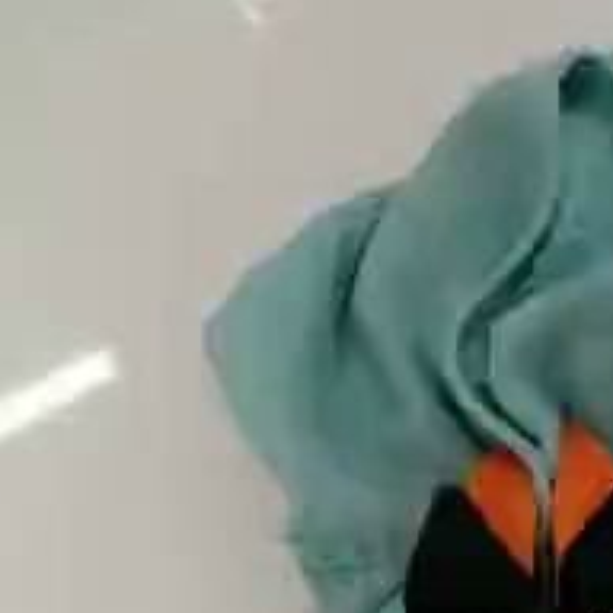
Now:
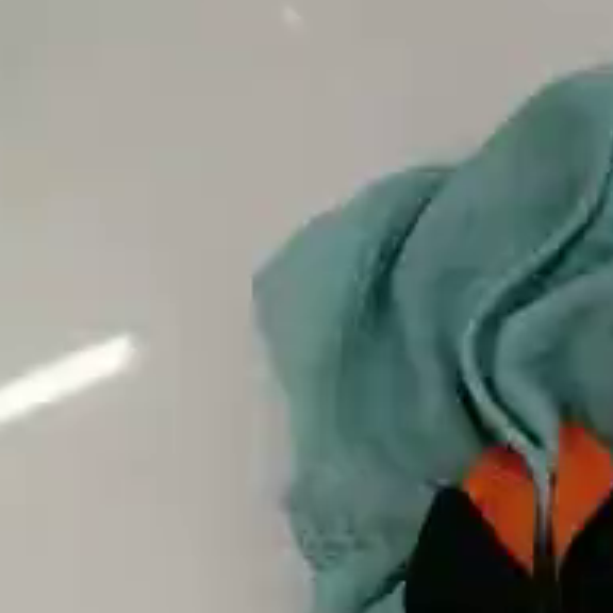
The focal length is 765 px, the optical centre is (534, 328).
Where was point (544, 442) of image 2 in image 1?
moved
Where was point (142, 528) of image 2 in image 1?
[35, 432]
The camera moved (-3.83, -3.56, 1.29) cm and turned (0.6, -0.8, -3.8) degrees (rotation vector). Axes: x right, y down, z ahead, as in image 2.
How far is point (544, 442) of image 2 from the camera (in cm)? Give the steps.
Match in image 1: it moved, so can't triangulate
Estimated depth ≈ 14.5 cm
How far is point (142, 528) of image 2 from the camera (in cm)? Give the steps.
Match in image 1: (35, 432)
Lens distortion: small
Without the rotation = (35, 432) rotated by (-0.6, 0.8, 3.8) degrees = (43, 406)
Shift in y = 406 − 528 = -122 px
Pixels from centre = 406 − 328 = 78 px
Depth = (focal length × move down − pixels from centre × move ahead) / shift = (765 × (-3.56) − 78 × 1.29) / (-122) = (-2723.4 − 100.62) / (-122) = -2824.02 / (-122) = 23.1 cm
